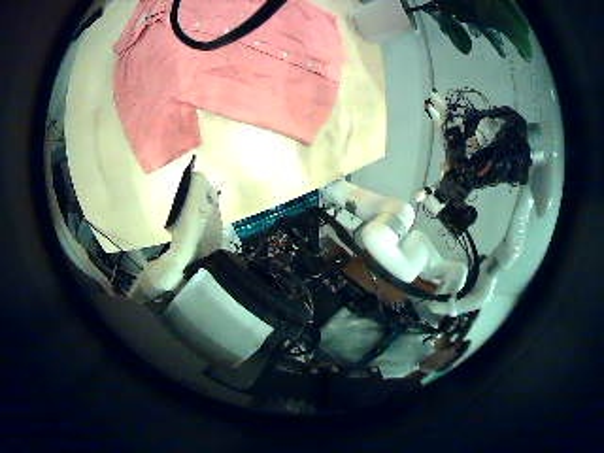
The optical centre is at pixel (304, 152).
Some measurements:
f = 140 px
Question: Estimate the distance from the camera to the whole shirt seen at column 227, row 76. (in cm)
Answer: 26.0 centimeters

Question: Estimate the distance from the camera to the surface at column 238, row 210. (in cm)
Answer: 33.5 centimeters

Question: Estimate the distance from the camera to the surface at column 389, row 195. (in cm)
Answer: 118.4 centimeters

Question: Estimate the distance from the camera to the surface at column 299, row 61. (in cm)
Answer: 34.2 centimeters

Question: Estimate the distance from the camera to the surface at column 374, row 255. (in cm)
Answer: 27.4 centimeters

Question: Estimate the distance from the camera to the surface at column 270, row 138. (in cm)
Answer: 34.9 centimeters

Question: The surface at column 299, row 61 and the surface at column 374, row 255: distance in cm?
Answer: 53.1 centimeters

Question: is the surface at column 263, row 95 closer than 40 centimeters to the camera
Reply YES or NO.
Answer: YES

